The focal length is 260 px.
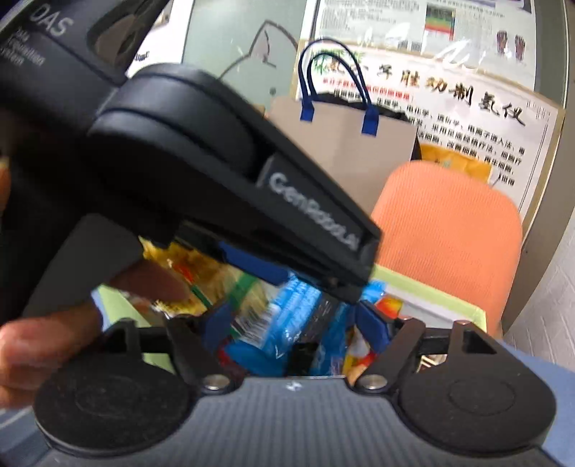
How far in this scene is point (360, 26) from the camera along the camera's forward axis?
705mm

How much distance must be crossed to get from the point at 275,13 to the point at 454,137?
899mm

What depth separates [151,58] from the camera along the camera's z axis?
136.0cm

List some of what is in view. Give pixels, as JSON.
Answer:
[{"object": "blue packet", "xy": [288, 316]}]

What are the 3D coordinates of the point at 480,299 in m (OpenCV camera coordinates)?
(0.399, 0.131, 0.472)

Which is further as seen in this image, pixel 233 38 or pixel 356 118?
pixel 233 38

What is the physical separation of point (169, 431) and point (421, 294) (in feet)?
0.722

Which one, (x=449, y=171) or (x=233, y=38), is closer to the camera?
(x=449, y=171)

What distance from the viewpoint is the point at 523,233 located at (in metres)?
0.666

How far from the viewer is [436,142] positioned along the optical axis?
747 millimetres

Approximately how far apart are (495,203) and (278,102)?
0.638 meters

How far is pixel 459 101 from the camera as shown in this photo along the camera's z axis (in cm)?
64.7

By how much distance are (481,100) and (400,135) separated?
13.74 inches

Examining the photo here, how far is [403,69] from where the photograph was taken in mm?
706

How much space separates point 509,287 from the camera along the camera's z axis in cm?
44.5

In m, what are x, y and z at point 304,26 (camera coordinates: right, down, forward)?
(0.030, -0.823, 0.798)

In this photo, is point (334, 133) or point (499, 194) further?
point (334, 133)

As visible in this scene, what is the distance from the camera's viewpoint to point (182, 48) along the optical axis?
1.183 meters
